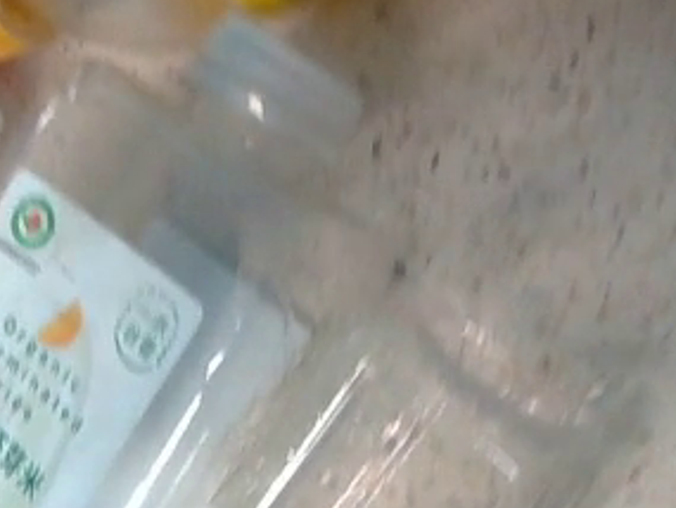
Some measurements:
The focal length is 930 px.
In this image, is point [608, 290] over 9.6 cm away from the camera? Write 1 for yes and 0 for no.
1

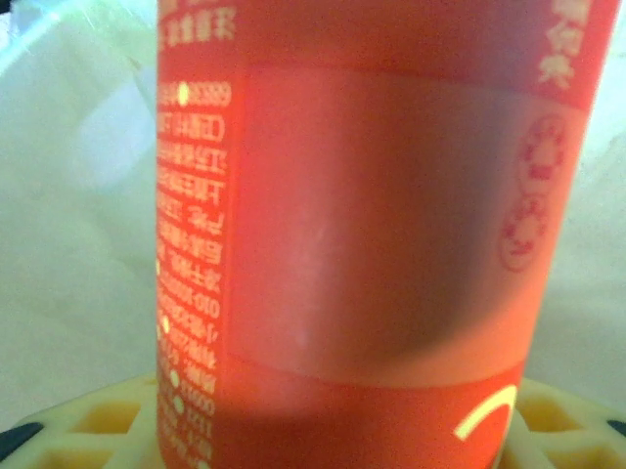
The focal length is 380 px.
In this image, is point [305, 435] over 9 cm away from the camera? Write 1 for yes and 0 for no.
0

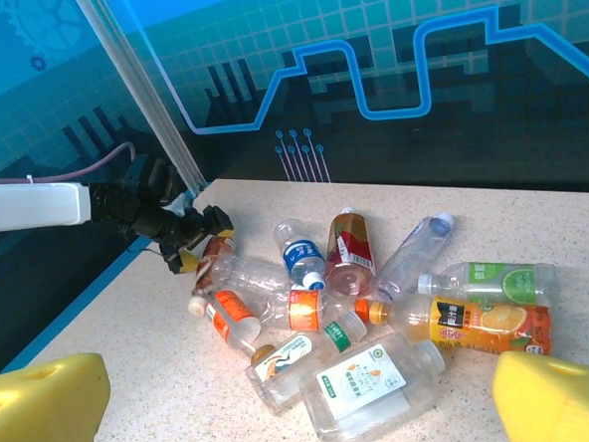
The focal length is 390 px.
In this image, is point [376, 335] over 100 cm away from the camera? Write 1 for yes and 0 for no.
0

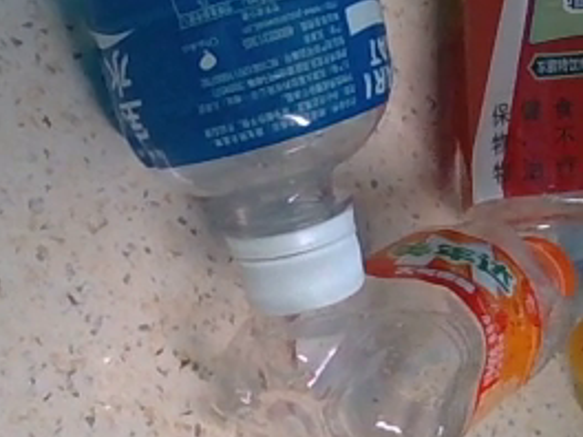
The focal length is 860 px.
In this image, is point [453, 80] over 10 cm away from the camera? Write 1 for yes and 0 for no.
1

